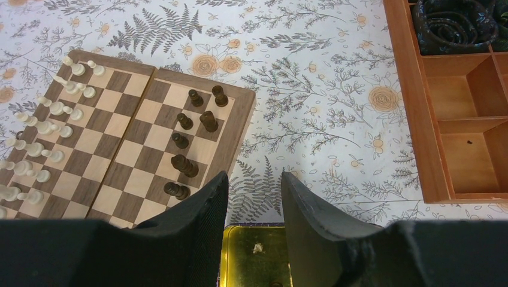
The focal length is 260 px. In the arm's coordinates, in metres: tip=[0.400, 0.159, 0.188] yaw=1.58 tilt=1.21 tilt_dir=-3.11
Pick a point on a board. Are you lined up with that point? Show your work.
Board: at (73, 185)
Where the gripper would land if it went straight down: (268, 209)
Gap right in the image: about -0.243 m
Gap up in the image: about 0.028 m
Image right, in the arm's axes = (cos(yaw), sin(yaw)) = (cos(1.58), sin(1.58)) = (-0.009, 1.000)
Image up, in the arm's axes = (-sin(yaw), cos(yaw)) = (-1.000, -0.009)
Move = gap right * image right + gap up * image up = -0.243 * (-0.009, 1.000) + 0.028 * (-1.000, -0.009) = (-0.026, -0.243) m
Goal = tip + move = (0.400, 0.159) + (-0.026, -0.243) = (0.374, -0.084) m
Distance to move = sqrt((-0.026)^2 + (-0.243)^2) = 0.244 m
Lined up (within 0.02 m)? 0.244 >= 0.02, so no
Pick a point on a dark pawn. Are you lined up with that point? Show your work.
Dark pawn: at (221, 98)
Where the gripper would land if it went straight down: (268, 209)
Gap right in the image: about -0.056 m
Gap up in the image: about 0.134 m
Image right, in the arm's axes = (cos(yaw), sin(yaw)) = (cos(1.58), sin(1.58)) = (-0.009, 1.000)
Image up, in the arm's axes = (-sin(yaw), cos(yaw)) = (-1.000, -0.009)
Move = gap right * image right + gap up * image up = -0.056 * (-0.009, 1.000) + 0.134 * (-1.000, -0.009) = (-0.133, -0.057) m
Goal = tip + move = (0.400, 0.159) + (-0.133, -0.057) = (0.267, 0.102) m
Distance to move = sqrt((-0.133)^2 + (-0.057)^2) = 0.145 m
Lined up (within 0.02 m)? 0.145 >= 0.02, so no
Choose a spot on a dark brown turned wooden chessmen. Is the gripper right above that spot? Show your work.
Dark brown turned wooden chessmen: at (186, 122)
Where the gripper would land if it went straight down: (268, 209)
Gap right in the image: about -0.098 m
Gap up in the image: about 0.102 m
Image right, in the arm's axes = (cos(yaw), sin(yaw)) = (cos(1.58), sin(1.58)) = (-0.009, 1.000)
Image up, in the arm's axes = (-sin(yaw), cos(yaw)) = (-1.000, -0.009)
Move = gap right * image right + gap up * image up = -0.098 * (-0.009, 1.000) + 0.102 * (-1.000, -0.009) = (-0.101, -0.099) m
Goal = tip + move = (0.400, 0.159) + (-0.101, -0.099) = (0.299, 0.060) m
Distance to move = sqrt((-0.101)^2 + (-0.099)^2) = 0.141 m
Lined up (within 0.02 m)? 0.141 >= 0.02, so no
